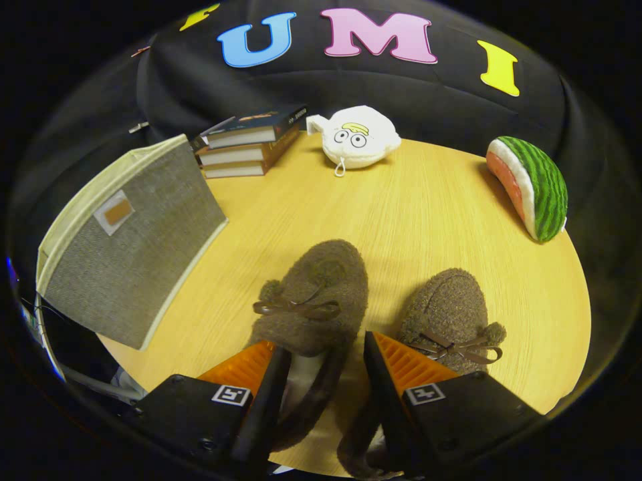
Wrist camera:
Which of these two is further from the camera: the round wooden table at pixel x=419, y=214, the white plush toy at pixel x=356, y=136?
the white plush toy

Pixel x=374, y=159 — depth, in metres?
0.391 metres

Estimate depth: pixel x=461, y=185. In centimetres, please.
35.8 centimetres

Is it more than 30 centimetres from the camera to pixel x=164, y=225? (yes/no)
no

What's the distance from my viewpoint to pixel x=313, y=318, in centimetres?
14.0 centimetres

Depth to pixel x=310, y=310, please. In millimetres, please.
144 millimetres

